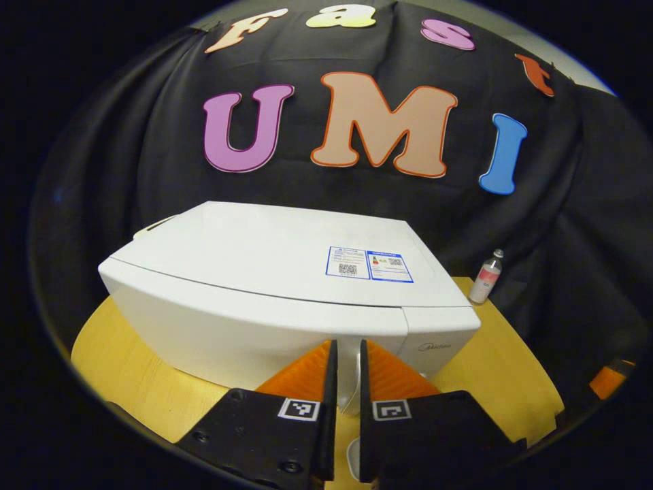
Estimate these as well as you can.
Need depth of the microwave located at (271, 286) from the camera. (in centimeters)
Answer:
16.5 cm
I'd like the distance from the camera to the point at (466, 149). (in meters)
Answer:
0.429 m
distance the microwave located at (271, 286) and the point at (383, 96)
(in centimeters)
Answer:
53.5 cm
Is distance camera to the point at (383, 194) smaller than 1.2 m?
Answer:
yes
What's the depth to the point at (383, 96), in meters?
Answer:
0.401 m
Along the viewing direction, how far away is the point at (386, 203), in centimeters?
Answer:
53.5 cm
